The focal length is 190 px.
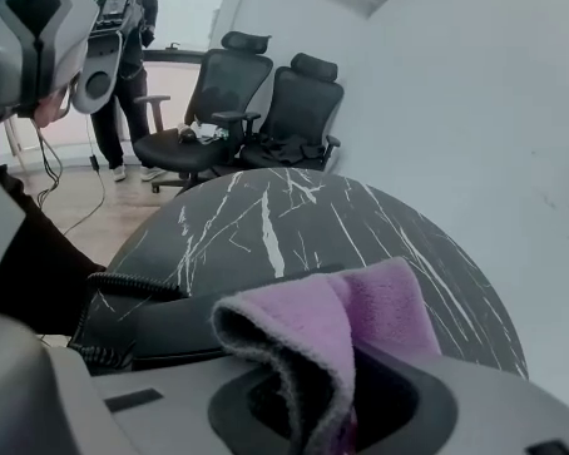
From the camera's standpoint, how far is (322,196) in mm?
417

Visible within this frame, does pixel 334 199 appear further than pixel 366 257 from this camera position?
Yes

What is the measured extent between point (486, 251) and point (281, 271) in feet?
1.93

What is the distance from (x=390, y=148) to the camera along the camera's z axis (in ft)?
2.61

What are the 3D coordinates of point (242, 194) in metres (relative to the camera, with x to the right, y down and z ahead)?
(-0.078, -0.060, 0.357)

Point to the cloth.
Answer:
[344,329]

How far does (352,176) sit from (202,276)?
1075 mm

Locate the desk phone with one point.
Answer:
(169, 331)

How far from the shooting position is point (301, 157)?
1185 millimetres

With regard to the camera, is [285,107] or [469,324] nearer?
[469,324]

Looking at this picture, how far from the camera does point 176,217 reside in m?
0.28

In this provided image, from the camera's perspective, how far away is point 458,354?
175 mm

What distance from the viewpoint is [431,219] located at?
551 mm

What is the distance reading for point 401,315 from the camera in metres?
0.09

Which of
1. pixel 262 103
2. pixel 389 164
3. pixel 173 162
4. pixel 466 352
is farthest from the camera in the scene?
pixel 262 103

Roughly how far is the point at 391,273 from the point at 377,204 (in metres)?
0.41

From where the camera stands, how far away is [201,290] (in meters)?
0.21

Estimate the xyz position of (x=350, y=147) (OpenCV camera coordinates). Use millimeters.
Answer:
(409, -537, 1149)

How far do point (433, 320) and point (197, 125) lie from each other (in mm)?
1435
